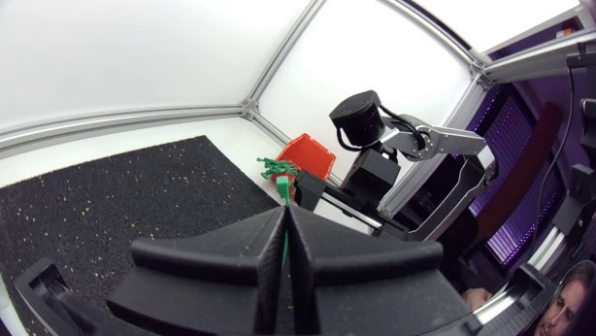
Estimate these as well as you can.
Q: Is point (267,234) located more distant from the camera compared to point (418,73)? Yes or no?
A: no
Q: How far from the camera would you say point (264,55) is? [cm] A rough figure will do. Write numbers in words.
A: seventy-seven centimetres
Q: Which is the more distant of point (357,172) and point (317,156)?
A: point (317,156)
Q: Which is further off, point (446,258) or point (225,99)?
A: point (446,258)
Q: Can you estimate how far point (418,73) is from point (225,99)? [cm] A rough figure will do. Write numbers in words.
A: seventy-five centimetres
